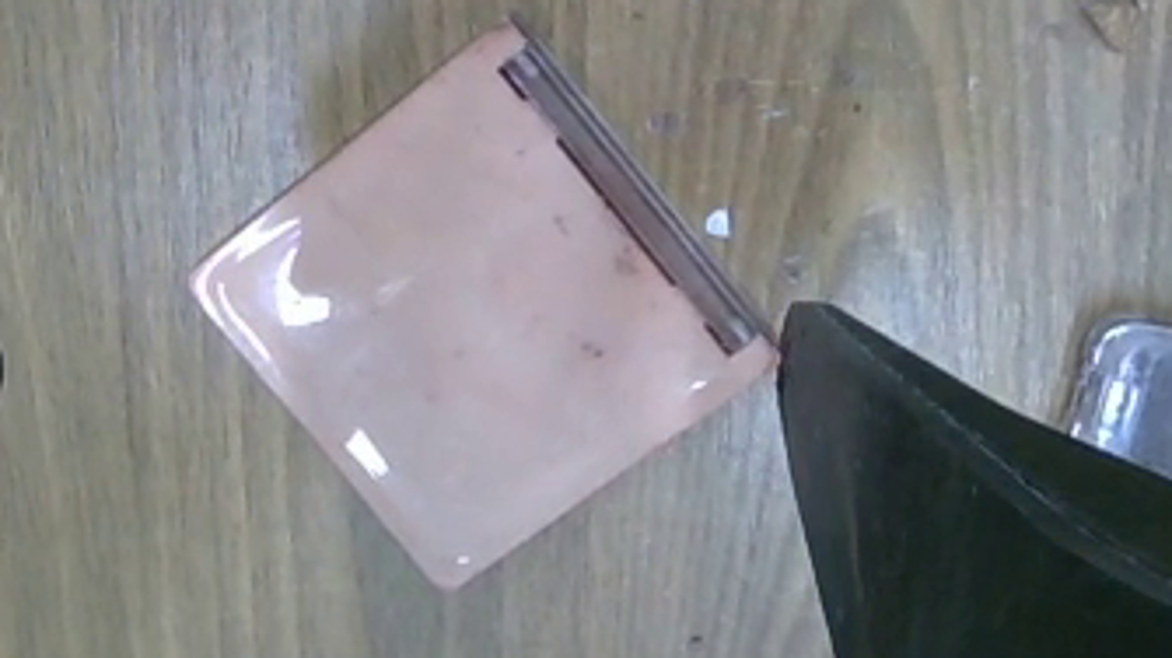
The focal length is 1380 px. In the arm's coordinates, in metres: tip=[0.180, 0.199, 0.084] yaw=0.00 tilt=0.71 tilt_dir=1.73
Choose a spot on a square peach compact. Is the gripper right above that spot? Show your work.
Square peach compact: at (477, 306)
Going straight down, the gripper lands at: (451, 219)
Gap right in the picture ≈ 0.004 m
Gap up in the picture ≈ -0.013 m
Picture right, in the arm's axes = (cos(yaw), sin(yaw)) = (cos(0.00), sin(0.00)) = (1.000, 0.000)
Picture up, in the arm's axes = (-sin(yaw), cos(yaw)) = (0.000, 1.000)
Move = gap right · picture right + gap up · picture up = 0.004 · (1.000, 0.000) + (-0.013) · (0.000, 1.000) = (0.004, -0.013) m
Goal = tip + move = (0.180, 0.199) + (0.004, -0.013) = (0.184, 0.186) m
Distance to move = √(0.004² + (-0.013)²) = 0.014 m
Lined up (within 0.02 m)? 0.014 < 0.02, so yes
